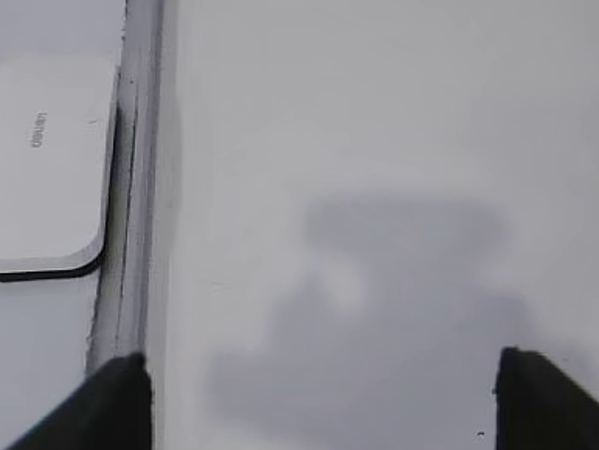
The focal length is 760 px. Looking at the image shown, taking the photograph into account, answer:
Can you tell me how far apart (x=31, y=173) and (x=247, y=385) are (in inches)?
5.45

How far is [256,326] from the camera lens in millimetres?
354

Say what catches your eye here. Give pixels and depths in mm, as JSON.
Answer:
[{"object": "white table", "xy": [449, 84], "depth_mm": 457}]

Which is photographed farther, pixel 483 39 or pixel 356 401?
pixel 483 39

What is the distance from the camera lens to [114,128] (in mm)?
415

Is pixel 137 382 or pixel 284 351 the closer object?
pixel 137 382

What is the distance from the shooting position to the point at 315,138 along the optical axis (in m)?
0.427

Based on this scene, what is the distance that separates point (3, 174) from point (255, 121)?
0.139 meters

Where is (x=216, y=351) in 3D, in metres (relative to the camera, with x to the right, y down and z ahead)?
(-0.038, 0.058, 0.346)

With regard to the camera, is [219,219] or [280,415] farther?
[219,219]

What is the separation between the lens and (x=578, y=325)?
357mm

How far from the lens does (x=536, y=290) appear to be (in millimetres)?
369

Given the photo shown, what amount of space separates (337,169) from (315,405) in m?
0.137

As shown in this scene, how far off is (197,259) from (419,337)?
0.114m

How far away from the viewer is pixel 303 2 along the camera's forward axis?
0.500m

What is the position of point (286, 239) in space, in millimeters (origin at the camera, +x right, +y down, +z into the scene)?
(-7, 7, 384)

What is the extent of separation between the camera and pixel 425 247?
1.257ft

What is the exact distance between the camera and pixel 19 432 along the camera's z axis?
12.19 inches
